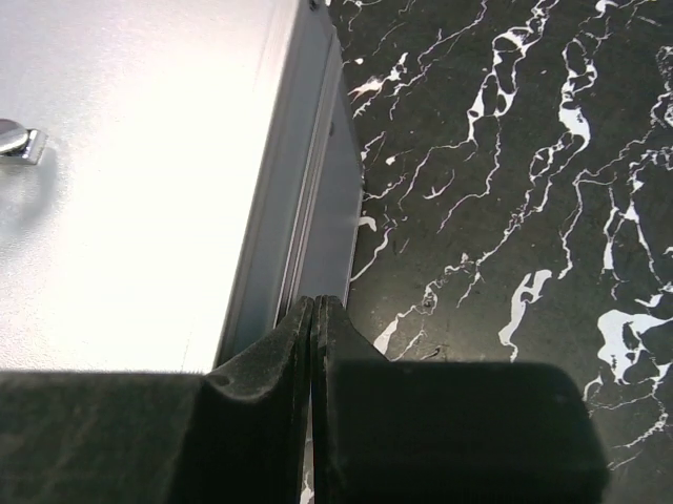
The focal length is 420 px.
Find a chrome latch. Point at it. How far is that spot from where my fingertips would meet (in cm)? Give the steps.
Where the fingertips would meet: at (314, 302), depth ≈ 14.9 cm
Chrome latch: at (22, 146), depth ≈ 13.1 cm
Ahead = object depth - fingertip depth = 13.1 - 14.9 = -1.8 cm
Right of the fingertips ≈ -9.3 cm
Down from the fingertips ≈ -5.2 cm
Total distance = √(ahead² + right² + down²) = √((-1.8)² + (-9.3)² + (-5.2)²) = 10.8 cm
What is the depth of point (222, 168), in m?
0.134
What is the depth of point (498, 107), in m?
0.282
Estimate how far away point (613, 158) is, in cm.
25.8
